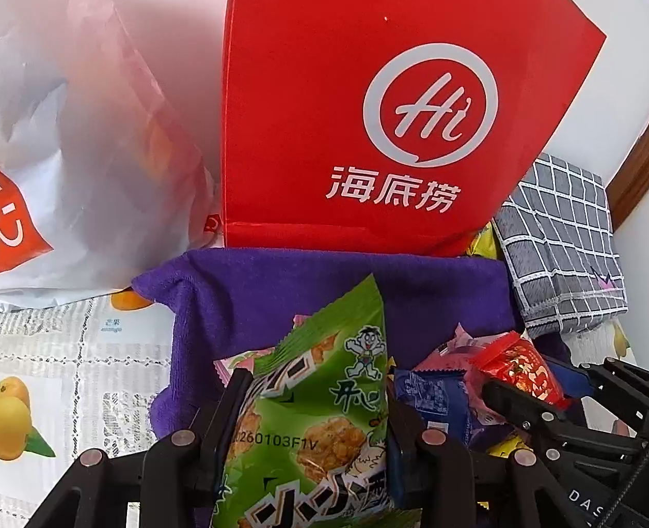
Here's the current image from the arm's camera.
(1) Please compare the purple towel at <260, 293> and the green snack packet at <312, 433> and say which is nearer to the camera.
1. the purple towel
2. the green snack packet
Solution: 2
(2) Say how far the spot at pixel <128, 159> is from the spot at pixel <428, 353>.
1. 24.5 cm
2. 15.0 cm
Solution: 1
(3) Farther one, the spot at pixel <372, 371> or the spot at pixel <428, 383>?
1. the spot at pixel <372, 371>
2. the spot at pixel <428, 383>
Solution: 2
(4) How far into the scene is the red packet at <519, 366>, counting from the camera?
1. 8.7 cm
2. 15.7 cm
3. 2.6 cm
4. 4.8 cm
Solution: 2
